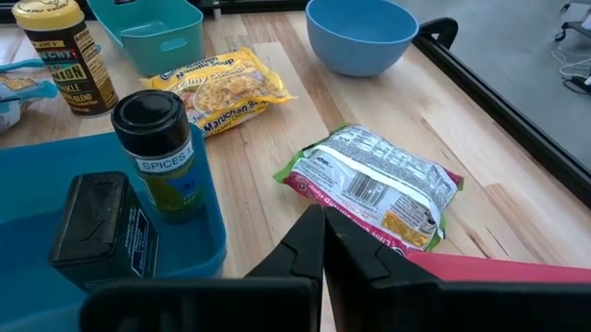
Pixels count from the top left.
Input: The surface at (x=163, y=195) or the spice jar at (x=164, y=152), which one's closer?
A) the spice jar at (x=164, y=152) B) the surface at (x=163, y=195)
Output: A) the spice jar at (x=164, y=152)
Input: So how far away from us is the surface at (x=367, y=162) in this picture?
A) 57.9 centimetres B) 26.5 centimetres
Output: B) 26.5 centimetres
Input: The black box at (x=97, y=221) is how far from the camera?
A) 16.2 centimetres B) 25.2 centimetres C) 39.2 centimetres D) 60.9 centimetres
Output: A) 16.2 centimetres
Input: Camera distance of the green-and-pink packet at (x=374, y=185)?
A) 25.4 centimetres B) 14.3 centimetres C) 8.1 centimetres
Output: A) 25.4 centimetres
Input: What is the depth value of the surface at (x=74, y=200)?
A) 10.7 centimetres B) 16.9 centimetres
Output: B) 16.9 centimetres
Input: What's the 3D distance the black box at (x=97, y=221) to the green-and-pink packet at (x=374, y=185)?
A) 4.2 centimetres B) 19.8 centimetres C) 1.9 centimetres D) 9.1 centimetres
Output: B) 19.8 centimetres
Input: Measure how far the surface at (x=521, y=192) and the spice jar at (x=164, y=152) are from each other.
A) 19.8 centimetres B) 34.9 centimetres C) 11.2 centimetres D) 61.5 centimetres
Output: B) 34.9 centimetres
